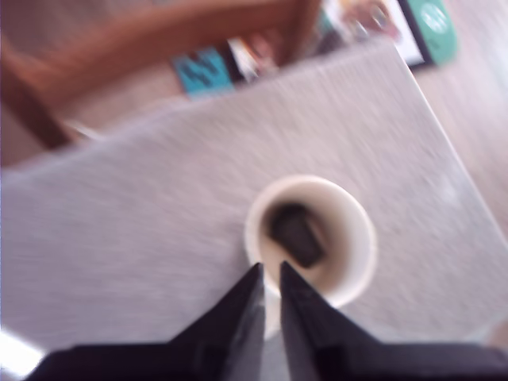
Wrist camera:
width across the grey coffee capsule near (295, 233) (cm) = 3.1
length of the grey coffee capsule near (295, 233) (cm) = 5.5
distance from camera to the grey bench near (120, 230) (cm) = 28.4
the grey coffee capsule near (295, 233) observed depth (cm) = 30.3
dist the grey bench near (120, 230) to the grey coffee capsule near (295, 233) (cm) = 14.2
